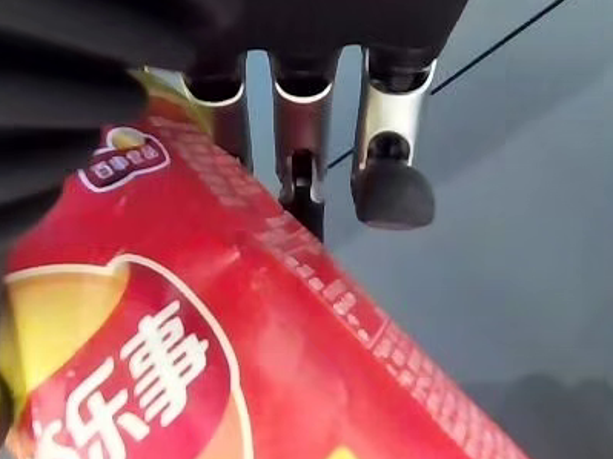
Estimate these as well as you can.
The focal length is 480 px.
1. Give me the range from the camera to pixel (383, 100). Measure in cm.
About 12.4 cm.
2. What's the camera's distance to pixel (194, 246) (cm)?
About 8.8 cm.
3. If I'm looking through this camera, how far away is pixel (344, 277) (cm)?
About 9.6 cm.
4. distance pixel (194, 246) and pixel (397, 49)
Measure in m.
About 0.060 m.
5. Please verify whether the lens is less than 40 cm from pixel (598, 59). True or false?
True.
